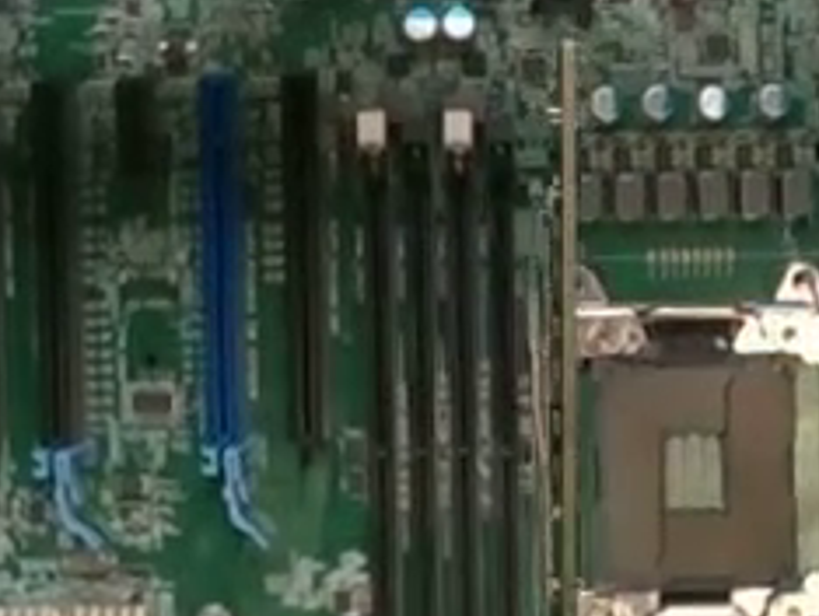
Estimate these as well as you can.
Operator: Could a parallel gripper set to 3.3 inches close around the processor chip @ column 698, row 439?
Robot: yes
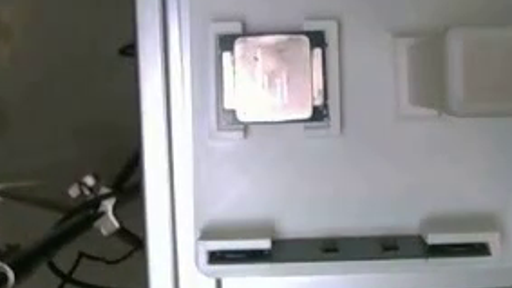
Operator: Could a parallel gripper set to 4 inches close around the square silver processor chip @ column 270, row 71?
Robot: yes
